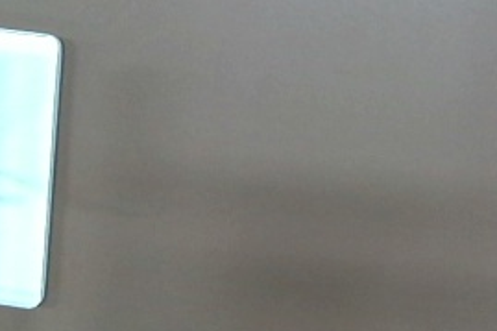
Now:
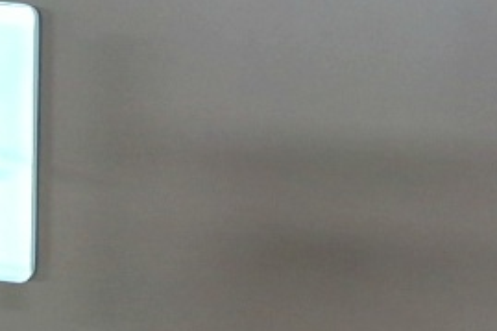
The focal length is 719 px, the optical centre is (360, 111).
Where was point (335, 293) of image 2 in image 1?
[341, 326]
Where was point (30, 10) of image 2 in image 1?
[54, 40]
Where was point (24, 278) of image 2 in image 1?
[34, 304]
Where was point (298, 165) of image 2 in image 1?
[309, 199]
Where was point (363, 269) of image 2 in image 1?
[369, 303]
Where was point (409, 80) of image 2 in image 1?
[420, 119]
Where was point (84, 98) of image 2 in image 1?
[102, 128]
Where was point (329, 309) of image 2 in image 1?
out of view
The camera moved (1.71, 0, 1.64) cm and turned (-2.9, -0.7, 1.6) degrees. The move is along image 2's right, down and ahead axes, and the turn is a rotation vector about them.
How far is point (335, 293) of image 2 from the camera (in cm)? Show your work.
Same point in image 1: (341, 326)
Lens distortion: small
Corrected for the turn = (341, 326) rotated by (2.9, 0.7, -1.6) degrees = (355, 287)
Parallax in x = 355 - 335 = 20 px
Pixels from centre = 355 - 360 = -5 px
Depth = (focal length · move right - pixels from centre · move ahead) / parallax = (719 · 1.71 - (-5) · 1.64) / 20 = (1229.49 - (-8.2)) / 20 = 1237.69 / 20 = 61.9 cm
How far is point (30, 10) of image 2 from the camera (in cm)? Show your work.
Same point in image 1: (54, 40)
Lens distortion: small
Corrected for the turn = (54, 40) rotated by (2.9, 0.7, -1.6) degrees = (60, 12)
Parallax in x = 60 - 30 = 30 px
Pixels from centre = 60 - 360 = -300 px
Depth = (focal length · move right - pixels from centre · move ahead) / parallax = (719 · 1.71 - (-300) · 1.64) / 30 = (1229.49 - (-492)) / 30 = 1721.49 / 30 = 57.4 cm
